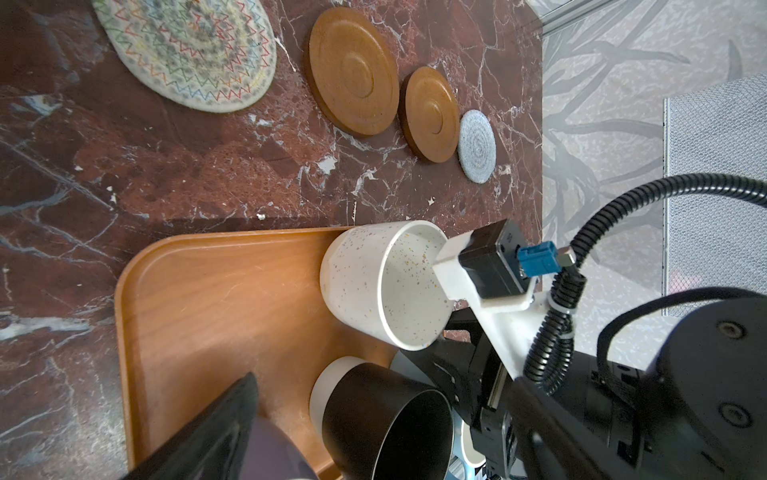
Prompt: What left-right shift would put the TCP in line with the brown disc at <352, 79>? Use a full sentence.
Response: Relative to the jaws, the side-to-side position of the brown disc at <352, 79> is 2.6 centimetres to the left.

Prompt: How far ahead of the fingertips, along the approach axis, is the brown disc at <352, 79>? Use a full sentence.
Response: In the pointing direction, the distance still to close between the jaws and the brown disc at <352, 79> is 24.6 centimetres.

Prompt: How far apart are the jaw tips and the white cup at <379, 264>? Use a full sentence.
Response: The white cup at <379, 264> lies roughly 9.0 centimetres from the fingertips.

